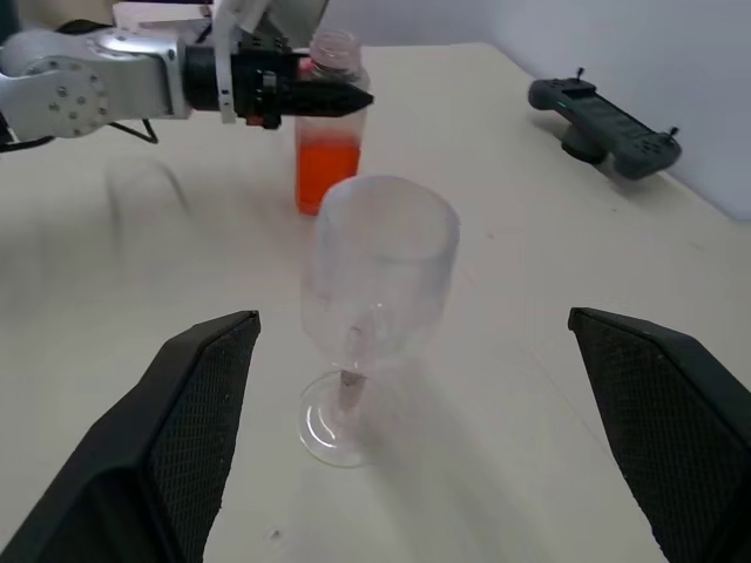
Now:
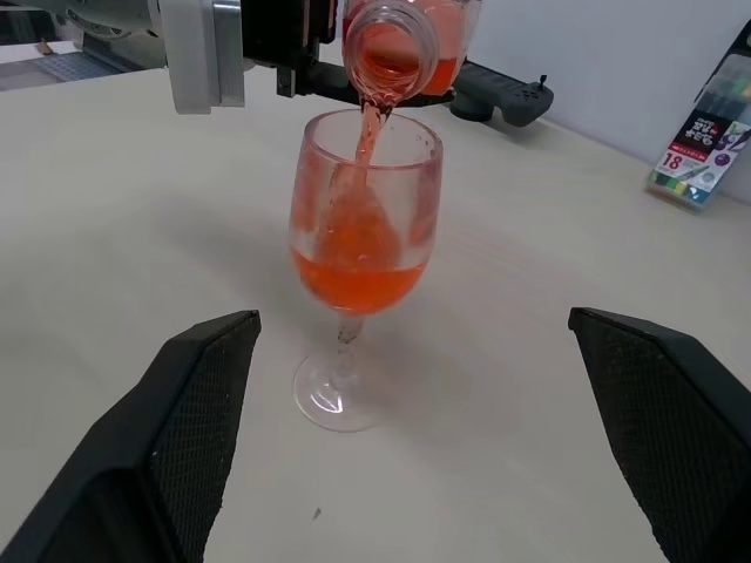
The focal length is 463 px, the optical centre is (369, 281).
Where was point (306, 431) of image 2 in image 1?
[297, 455]
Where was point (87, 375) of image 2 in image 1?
[132, 348]
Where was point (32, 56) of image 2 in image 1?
[191, 18]
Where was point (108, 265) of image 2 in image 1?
[180, 247]
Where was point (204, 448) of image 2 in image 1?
on the gripper
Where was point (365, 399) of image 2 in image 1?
[362, 440]
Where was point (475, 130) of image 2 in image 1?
[583, 171]
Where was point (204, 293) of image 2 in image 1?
[252, 294]
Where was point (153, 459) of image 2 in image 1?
on the gripper
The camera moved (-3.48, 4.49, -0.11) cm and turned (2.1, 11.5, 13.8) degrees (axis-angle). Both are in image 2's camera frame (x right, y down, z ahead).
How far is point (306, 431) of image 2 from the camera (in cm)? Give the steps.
Same point in image 1: (297, 455)
Lens distortion: small
With the camera's turn undone = (297, 455) rotated by (-2.1, -11.5, -13.8) degrees = (246, 507)
Disparity in y = 507 - 431 = 76 px
Pixels from centre = 507 - 281 = 226 px
Depth = (focal length × move down - pixels from centre × move ahead) / disparity = (463 × 4.49 - 226 × (-0.11)) / 76 = (2078.87 - (-24.86)) / 76 = 2103.73 / 76 = 27.7 cm
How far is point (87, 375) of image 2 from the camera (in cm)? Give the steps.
Same point in image 1: (132, 348)
Lens distortion: small
With the camera's turn undone = (132, 348) rotated by (-2.1, -11.5, -13.8) degrees = (27, 450)
Disparity in y = 450 - 375 = 75 px
Pixels from centre = 450 - 281 = 169 px
Depth = (focal length × move down - pixels from centre × move ahead) / disparity = (463 × 4.49 - 169 × (-0.11)) / 75 = (2078.87 - (-18.59)) / 75 = 2097.46 / 75 = 28.0 cm
